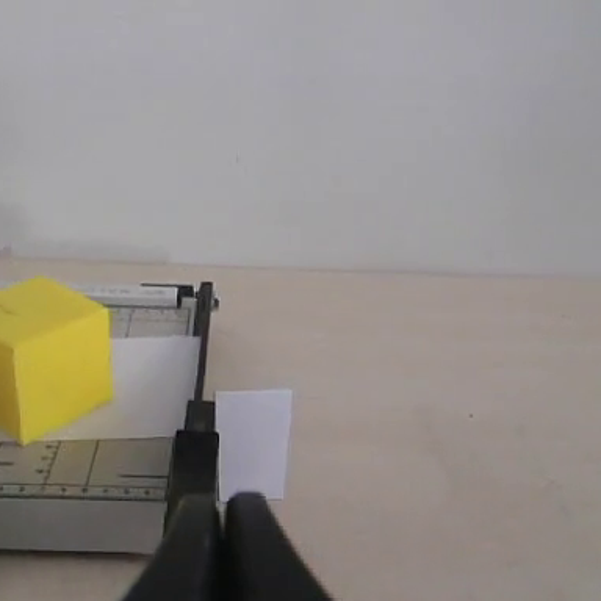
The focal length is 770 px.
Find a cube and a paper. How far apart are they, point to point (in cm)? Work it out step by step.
Cube: pixel (32, 340), depth ≈ 38.4 cm
Paper: pixel (240, 454), depth ≈ 45.6 cm
Offset in the image plane ≈ 12.5 cm
Depth offset = 45.6 − 38.4 = 7.2 cm
Straight-line distance = √(offset in the image plane² + depth offset²) = √(12.5² + 7.2²) = 14.4 cm
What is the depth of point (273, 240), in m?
0.684
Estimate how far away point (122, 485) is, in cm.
38.2
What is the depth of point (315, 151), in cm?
63.9
